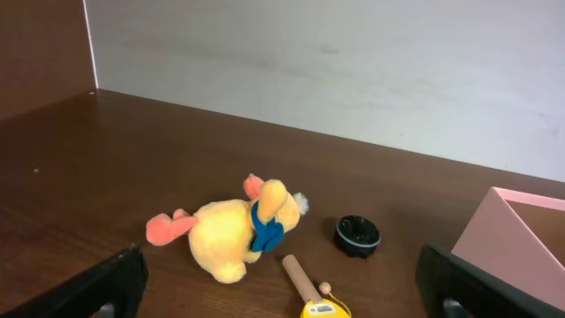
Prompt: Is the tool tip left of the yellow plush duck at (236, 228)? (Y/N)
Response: N

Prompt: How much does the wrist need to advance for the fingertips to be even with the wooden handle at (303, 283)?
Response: 0.124 m

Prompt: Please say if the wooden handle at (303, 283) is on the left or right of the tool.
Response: right

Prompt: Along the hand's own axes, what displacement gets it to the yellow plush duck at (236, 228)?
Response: 0.044 m left, 0.102 m down and 0.140 m forward

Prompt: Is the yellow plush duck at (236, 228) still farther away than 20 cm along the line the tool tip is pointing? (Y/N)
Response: N

